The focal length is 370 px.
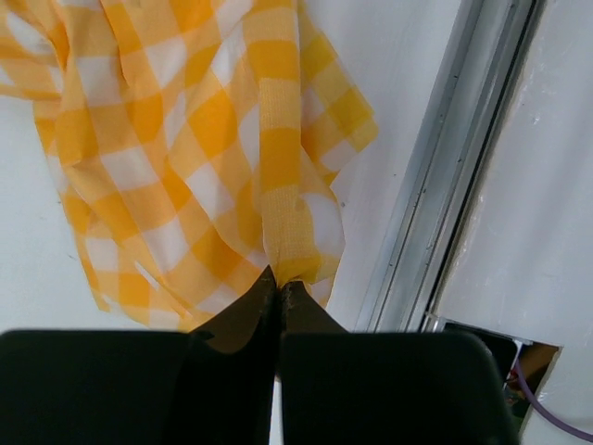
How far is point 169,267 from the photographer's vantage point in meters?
0.270

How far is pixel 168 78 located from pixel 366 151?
0.563 ft

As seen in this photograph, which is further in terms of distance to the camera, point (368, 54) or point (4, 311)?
point (4, 311)

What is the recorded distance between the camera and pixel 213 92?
0.236 metres

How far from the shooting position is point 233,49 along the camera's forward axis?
0.715 ft

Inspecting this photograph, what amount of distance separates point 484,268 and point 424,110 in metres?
0.150

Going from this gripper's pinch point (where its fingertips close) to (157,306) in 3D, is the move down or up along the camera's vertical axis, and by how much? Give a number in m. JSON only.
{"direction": "down", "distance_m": 0.049}

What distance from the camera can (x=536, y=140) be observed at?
0.306 meters

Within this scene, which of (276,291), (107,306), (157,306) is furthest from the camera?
(107,306)

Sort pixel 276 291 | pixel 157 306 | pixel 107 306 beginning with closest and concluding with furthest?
1. pixel 276 291
2. pixel 157 306
3. pixel 107 306

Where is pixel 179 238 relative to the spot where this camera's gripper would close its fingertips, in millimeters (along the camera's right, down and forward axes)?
(-82, -7, 123)

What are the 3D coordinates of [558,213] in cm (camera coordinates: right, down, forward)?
(23.1, -1.1, 31.8)

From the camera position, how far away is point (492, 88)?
1.003ft

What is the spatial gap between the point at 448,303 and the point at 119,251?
0.289 m

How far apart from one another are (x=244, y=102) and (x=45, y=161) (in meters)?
0.206

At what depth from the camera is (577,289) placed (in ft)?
1.087

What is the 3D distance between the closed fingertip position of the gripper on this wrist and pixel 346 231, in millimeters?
184

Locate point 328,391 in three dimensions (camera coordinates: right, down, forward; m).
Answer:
(0.003, 0.014, 0.031)

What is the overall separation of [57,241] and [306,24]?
0.285 meters

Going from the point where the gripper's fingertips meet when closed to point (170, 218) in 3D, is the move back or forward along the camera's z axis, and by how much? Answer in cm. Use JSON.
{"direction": "forward", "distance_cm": 13.1}

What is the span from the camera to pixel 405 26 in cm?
29.6

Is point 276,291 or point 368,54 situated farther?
point 368,54

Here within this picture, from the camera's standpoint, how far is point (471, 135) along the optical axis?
313 mm

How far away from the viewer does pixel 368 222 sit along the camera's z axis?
1.066 feet

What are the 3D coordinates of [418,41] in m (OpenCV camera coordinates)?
(0.101, -0.152, 0.298)

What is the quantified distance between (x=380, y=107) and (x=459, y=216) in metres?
0.121

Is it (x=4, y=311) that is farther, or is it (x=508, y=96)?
(x=4, y=311)
